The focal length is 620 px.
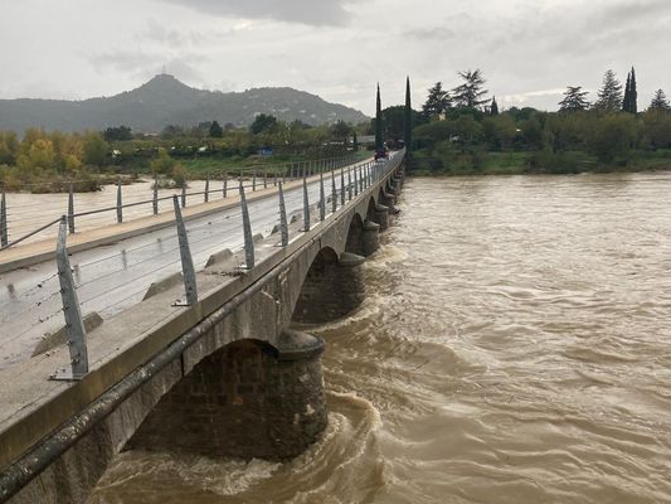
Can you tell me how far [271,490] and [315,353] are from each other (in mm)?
1830

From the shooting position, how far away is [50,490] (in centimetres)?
366

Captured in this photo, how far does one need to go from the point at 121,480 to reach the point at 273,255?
377 centimetres

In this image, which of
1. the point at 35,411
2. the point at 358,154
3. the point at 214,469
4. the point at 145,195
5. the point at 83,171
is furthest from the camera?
the point at 83,171

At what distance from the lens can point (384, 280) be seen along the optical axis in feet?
65.4

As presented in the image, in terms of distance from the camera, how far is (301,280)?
10.6 meters

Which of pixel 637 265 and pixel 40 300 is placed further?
pixel 637 265

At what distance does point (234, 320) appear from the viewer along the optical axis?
22.1ft

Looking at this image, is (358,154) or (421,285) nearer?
(421,285)

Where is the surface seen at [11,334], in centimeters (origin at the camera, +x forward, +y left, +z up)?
(583, 300, -76)

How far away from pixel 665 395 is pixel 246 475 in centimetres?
696

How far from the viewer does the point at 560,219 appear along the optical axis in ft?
107

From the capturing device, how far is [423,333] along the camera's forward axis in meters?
14.1

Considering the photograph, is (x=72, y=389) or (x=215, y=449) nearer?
(x=72, y=389)

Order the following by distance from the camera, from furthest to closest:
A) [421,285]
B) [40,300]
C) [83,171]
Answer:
[83,171]
[421,285]
[40,300]

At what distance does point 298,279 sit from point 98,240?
13.2 ft

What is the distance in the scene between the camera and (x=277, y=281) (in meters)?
8.61

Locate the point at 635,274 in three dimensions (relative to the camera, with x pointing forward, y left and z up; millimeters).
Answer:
(19087, -9289, -683)

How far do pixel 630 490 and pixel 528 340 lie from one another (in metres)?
5.63

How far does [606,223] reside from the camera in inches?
1194

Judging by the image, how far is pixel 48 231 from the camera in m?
17.4

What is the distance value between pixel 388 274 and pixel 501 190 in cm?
3558

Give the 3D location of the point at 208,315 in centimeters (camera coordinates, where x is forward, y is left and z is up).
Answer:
(609, 124, -62)
